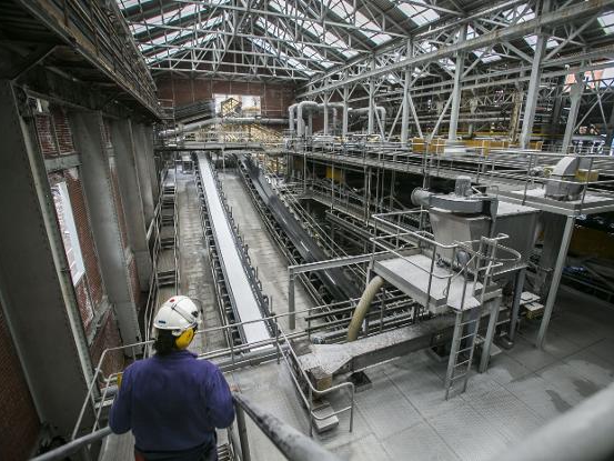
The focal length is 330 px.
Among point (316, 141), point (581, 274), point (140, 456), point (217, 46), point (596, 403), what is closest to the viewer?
point (596, 403)

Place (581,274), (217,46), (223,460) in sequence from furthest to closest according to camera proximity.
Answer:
(217,46), (581,274), (223,460)

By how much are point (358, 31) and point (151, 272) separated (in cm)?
1817

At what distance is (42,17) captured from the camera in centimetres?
304

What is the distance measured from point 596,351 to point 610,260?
290 cm

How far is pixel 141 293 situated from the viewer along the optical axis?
36.6ft

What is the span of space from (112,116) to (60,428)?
7.74 metres

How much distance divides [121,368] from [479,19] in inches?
683

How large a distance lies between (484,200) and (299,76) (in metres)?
33.2

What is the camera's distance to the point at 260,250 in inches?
503

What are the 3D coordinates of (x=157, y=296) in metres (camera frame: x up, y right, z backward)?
(-2.04, -4.65, -10.63)

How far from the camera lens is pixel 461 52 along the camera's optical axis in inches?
535

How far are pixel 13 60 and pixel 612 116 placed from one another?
90.5 feet

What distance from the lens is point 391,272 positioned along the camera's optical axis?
16.3ft

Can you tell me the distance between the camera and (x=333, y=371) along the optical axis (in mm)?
4277

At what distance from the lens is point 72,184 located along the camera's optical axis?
21.8ft

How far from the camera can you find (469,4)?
13.5 meters

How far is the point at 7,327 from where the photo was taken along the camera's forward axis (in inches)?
173

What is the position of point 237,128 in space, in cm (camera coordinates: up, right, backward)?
(1022, -694, -3377)

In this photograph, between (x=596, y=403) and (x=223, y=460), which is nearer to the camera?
(x=596, y=403)

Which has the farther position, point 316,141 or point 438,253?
point 316,141

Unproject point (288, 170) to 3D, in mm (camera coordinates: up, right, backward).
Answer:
(4216, -1285, -23571)

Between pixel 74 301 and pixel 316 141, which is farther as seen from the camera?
pixel 316 141
